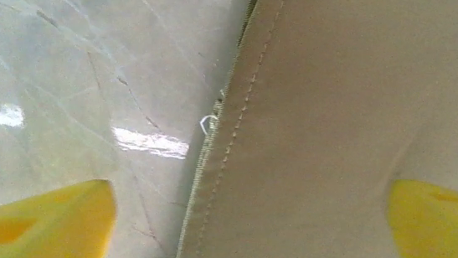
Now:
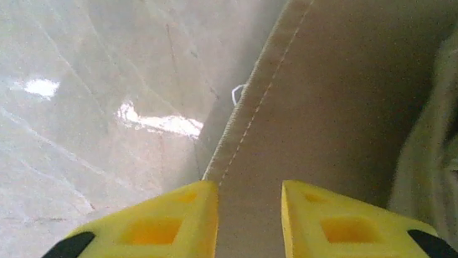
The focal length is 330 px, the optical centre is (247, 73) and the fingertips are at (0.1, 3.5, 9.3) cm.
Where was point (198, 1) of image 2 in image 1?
[119, 23]
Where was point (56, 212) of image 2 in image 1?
out of view
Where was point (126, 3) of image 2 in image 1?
[39, 31]
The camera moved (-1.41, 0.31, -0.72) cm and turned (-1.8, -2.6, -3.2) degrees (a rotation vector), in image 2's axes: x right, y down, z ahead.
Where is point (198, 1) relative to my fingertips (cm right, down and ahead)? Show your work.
Match in image 1: (119, 23)
Lens distortion: small
Corrected for the turn = (119, 23) rotated by (1.8, 2.6, 3.2) degrees = (139, 7)
Shift in x = 139 - 198 = -59 px
Pixels from centre = 139 - 247 = -108 px
Depth = (focal length · move right - pixels from centre · move ahead) / shift = (330 · (-1.41) - (-108) · (-0.72)) / (-59) = (-465.3 - 77.76) / (-59) = -543.06 / (-59) = 9.2 cm
Right of the camera = (x - centre x) · depth / focal length = (198 - 247) · 9.2 / 330 = -1.4 cm
Down from the camera = (y - centre y) · depth / focal length = (1 - 73) · 9.2 / 330 = -2.0 cm
From the fingertips = (right, down, depth) - fingertips = (-1.4, -2.0, 9.2) - (0.1, 3.5, 9.3) = (-1.5, -5.5, -0.1) cm
Between the fingers? no
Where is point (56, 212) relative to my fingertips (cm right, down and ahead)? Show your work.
Match in image 1: out of view, so can't triangulate
Estimated depth ≈ 11.5 cm
Right of the camera = (x - centre x) · depth / focal length = (56 - 247) · 11.5 / 330 = -6.7 cm
Down from the camera = (y - centre y) · depth / focal length = (212 - 73) · 11.5 / 330 = 4.8 cm
From the fingertips = (right, down, depth) - fingertips = (-6.7, 4.8, 11.5) - (0.1, 3.5, 9.3) = (-6.8, 1.3, 2.2) cm
Between the fingers? no
